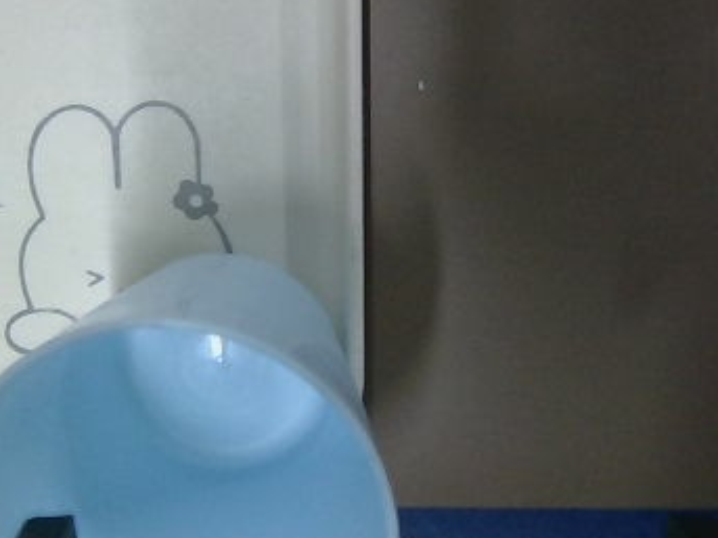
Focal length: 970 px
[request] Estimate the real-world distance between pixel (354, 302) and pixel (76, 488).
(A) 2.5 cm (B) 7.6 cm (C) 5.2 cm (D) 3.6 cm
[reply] B
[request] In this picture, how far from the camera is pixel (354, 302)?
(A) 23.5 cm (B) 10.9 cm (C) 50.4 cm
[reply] A
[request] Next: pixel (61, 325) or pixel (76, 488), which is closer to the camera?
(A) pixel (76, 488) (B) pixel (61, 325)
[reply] A
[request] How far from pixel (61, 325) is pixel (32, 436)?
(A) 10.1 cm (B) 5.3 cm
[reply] B
